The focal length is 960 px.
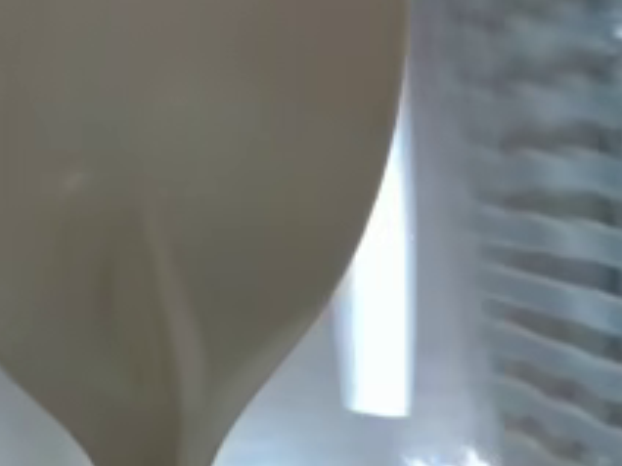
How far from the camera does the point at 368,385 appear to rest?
243 mm

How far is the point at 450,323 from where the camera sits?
9.65 inches

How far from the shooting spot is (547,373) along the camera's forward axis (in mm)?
249

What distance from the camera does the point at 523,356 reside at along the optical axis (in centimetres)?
24.8

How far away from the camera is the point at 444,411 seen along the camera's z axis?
24.8 centimetres

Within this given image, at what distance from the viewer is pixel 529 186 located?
0.242 meters

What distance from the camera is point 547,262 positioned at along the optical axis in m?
0.245
